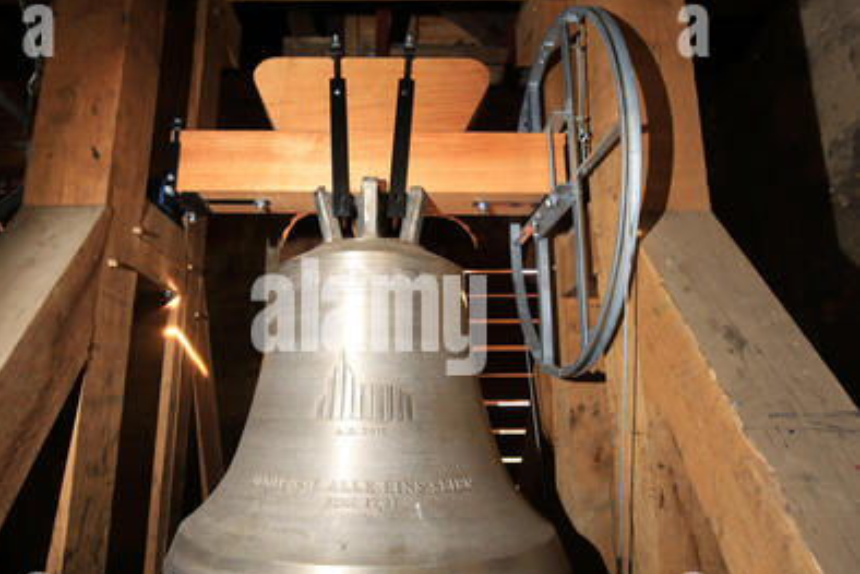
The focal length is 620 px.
<question>Report the longest visible dimension of the spoked wheel seen at x=579, y=190. In meters, please. Just the number.</question>
<answer>0.99</answer>
<question>In this picture, how far from the camera is the bronze bell seen at x=365, y=476 (meters)? Just the number.</question>
<answer>1.31</answer>
